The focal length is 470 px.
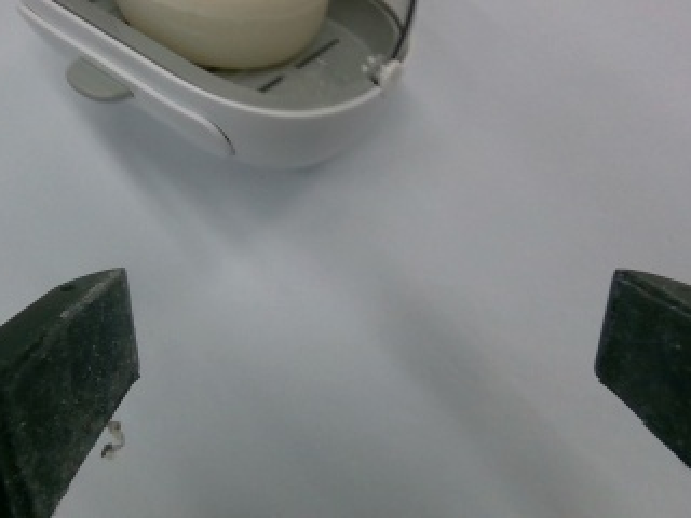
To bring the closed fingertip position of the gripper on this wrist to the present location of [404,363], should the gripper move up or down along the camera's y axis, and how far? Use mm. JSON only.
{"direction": "down", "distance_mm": 27}

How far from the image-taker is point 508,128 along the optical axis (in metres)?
0.17

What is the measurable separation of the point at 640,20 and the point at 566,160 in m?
0.07

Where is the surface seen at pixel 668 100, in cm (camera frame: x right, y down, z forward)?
(11.7, -5.8, 17.5)

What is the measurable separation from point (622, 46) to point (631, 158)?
46 millimetres

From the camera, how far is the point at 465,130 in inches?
6.94

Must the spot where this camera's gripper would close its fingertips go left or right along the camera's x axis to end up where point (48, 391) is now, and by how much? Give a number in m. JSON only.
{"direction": "left", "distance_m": 0.046}

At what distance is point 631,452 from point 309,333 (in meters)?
0.11

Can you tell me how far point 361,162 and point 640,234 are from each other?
0.10 metres

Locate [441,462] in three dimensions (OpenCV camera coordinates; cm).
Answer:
(3.1, 6.5, 15.1)

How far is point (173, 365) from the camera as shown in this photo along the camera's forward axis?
0.534 ft

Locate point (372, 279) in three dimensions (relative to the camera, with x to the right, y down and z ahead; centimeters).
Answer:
(0.9, 0.7, 16.6)

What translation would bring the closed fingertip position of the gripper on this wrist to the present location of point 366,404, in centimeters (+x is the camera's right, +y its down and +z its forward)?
(0.2, 4.0, 4.4)

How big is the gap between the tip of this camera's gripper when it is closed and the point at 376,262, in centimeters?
5.5

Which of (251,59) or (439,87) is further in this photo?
(439,87)

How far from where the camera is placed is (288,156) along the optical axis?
157 millimetres

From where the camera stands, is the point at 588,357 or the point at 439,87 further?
the point at 439,87

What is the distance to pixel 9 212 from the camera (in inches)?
7.10

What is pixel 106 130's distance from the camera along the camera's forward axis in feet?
0.61

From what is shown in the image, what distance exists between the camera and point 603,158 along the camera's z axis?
0.560 feet

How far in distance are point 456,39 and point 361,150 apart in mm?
59

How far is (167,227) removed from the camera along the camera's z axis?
175 mm

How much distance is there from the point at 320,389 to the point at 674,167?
5.75 inches

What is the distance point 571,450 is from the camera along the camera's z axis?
0.491 ft
